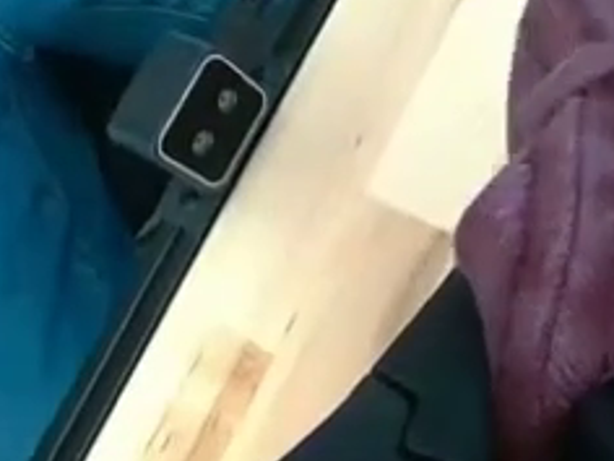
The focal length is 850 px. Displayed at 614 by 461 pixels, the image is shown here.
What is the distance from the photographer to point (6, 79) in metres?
0.56

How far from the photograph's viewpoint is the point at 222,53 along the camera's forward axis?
1.053 feet

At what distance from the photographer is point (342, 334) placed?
12.67 inches

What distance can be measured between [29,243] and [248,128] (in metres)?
0.25

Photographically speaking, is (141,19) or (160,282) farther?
(141,19)

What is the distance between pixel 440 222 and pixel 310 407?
0.272 feet

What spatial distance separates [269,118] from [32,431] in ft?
0.86

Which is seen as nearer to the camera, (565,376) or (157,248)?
(565,376)

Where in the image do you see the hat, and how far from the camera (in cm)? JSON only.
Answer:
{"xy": [563, 298], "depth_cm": 8.0}

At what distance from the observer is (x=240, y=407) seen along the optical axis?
0.33m

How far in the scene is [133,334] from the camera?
356 mm

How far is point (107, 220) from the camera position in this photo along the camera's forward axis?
57.4 centimetres

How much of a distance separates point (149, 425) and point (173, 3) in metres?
0.31

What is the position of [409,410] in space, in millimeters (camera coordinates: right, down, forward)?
(8, 14, 68)

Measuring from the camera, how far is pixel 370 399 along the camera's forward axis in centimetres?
7.1

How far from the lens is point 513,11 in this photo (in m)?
0.33

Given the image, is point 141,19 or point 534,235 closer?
point 534,235

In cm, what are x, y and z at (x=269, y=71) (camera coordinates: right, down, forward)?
(-1.4, -6.5, 34.6)
